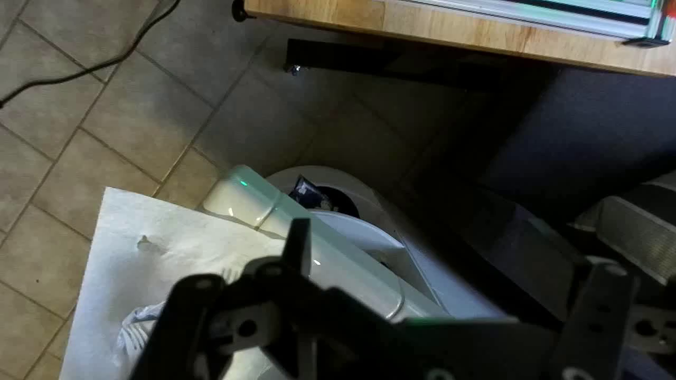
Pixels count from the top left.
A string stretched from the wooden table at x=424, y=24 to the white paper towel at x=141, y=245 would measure 43 centimeters.
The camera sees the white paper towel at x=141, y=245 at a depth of 34 centimeters.
